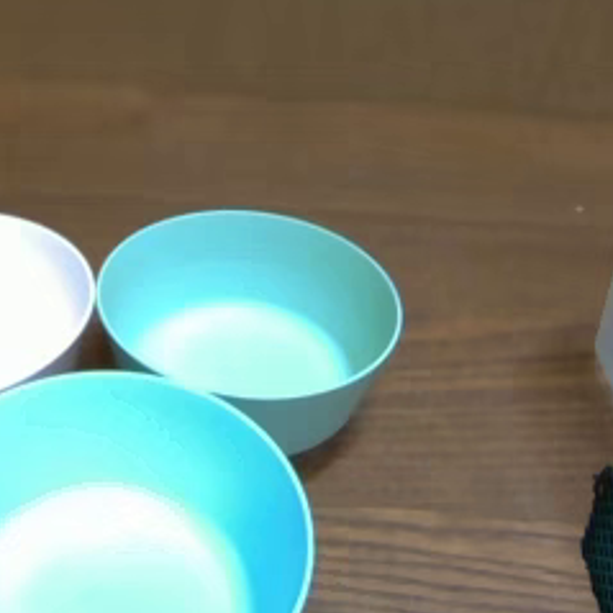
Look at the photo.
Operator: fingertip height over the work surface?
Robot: The tips are 16.8 centimetres up.
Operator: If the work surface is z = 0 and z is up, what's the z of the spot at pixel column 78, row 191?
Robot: It's 0.0 centimetres up.
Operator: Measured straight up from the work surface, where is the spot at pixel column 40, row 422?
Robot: Its height is 3.8 centimetres.
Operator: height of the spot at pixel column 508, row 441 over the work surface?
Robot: It's 0.0 centimetres up.
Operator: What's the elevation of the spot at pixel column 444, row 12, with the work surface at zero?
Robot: Its height is 7.2 centimetres.
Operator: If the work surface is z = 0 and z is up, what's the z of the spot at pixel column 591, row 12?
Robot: Its height is 7.9 centimetres.
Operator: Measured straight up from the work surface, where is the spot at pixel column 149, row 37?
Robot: Its height is 3.9 centimetres.
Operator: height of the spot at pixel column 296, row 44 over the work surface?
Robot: Its height is 4.1 centimetres.
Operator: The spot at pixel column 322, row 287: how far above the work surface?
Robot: It's 2.6 centimetres up.
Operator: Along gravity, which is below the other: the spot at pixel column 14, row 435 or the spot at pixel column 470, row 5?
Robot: The spot at pixel column 14, row 435 is lower.
